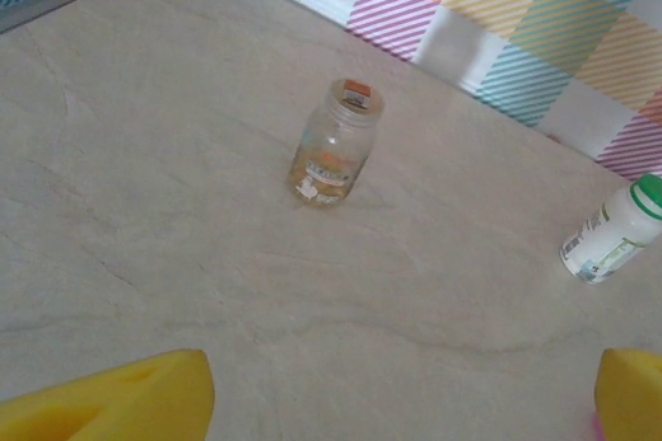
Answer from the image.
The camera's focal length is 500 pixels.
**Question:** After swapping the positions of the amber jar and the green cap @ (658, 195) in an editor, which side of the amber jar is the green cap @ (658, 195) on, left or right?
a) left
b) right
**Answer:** a

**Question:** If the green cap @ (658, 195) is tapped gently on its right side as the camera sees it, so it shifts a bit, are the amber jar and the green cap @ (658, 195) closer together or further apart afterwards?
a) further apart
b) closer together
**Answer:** b

